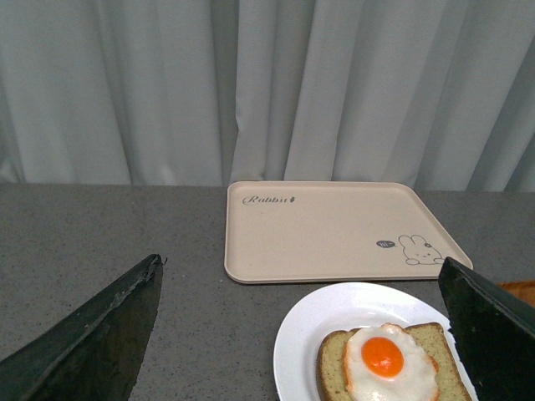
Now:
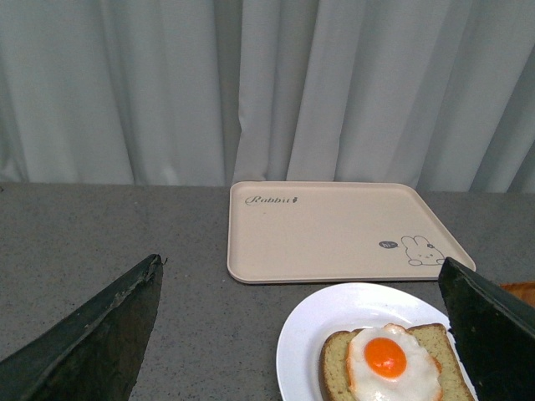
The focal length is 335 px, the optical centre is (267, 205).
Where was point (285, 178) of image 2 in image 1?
[282, 178]
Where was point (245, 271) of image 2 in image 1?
[242, 271]
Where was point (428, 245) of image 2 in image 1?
[425, 244]
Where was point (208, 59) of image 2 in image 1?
[205, 59]
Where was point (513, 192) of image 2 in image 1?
[510, 191]
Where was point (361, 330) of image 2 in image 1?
[358, 330]
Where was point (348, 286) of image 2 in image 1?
[345, 286]
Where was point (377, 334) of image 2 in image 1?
[374, 334]
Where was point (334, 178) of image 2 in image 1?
[332, 177]
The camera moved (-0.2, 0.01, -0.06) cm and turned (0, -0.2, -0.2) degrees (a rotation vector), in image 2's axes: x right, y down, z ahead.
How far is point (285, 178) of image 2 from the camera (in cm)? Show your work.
In image 1: (282, 178)
Lens distortion: small
Corrected for the turn = (282, 178) rotated by (0, 0.2, 0.2) degrees = (283, 178)
Shift in x = 283 − 285 = -2 px, too small to triangulate
Estimated depth ≈ 68.5 cm
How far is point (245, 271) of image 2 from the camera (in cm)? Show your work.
In image 1: (242, 271)
Lens distortion: small
Corrected for the turn = (242, 271) rotated by (0, 0.2, 0.2) degrees = (243, 271)
Shift in x = 243 − 245 = -2 px, too small to triangulate
Estimated depth ≈ 47.7 cm
